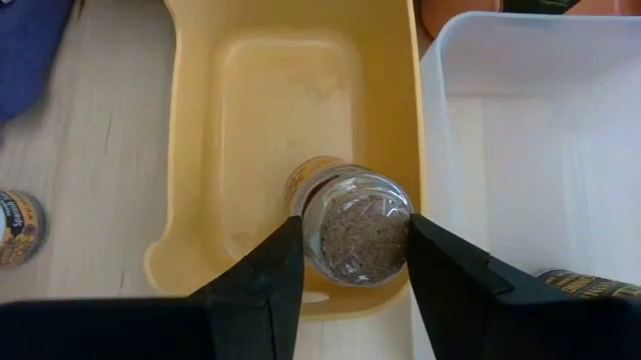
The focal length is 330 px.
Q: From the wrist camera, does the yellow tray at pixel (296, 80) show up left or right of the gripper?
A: It's left for the yellow tray at pixel (296, 80).
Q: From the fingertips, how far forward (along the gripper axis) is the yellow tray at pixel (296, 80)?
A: About 102 mm, forward only.
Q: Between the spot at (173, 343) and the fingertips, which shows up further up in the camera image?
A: The fingertips are further up in the camera image.
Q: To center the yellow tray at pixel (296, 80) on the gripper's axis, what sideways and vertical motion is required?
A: The gripper should go 24 mm left and 44 mm up.
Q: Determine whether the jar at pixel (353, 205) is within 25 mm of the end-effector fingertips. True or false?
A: true
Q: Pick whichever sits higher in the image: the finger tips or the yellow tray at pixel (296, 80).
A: The yellow tray at pixel (296, 80) is higher in the image.
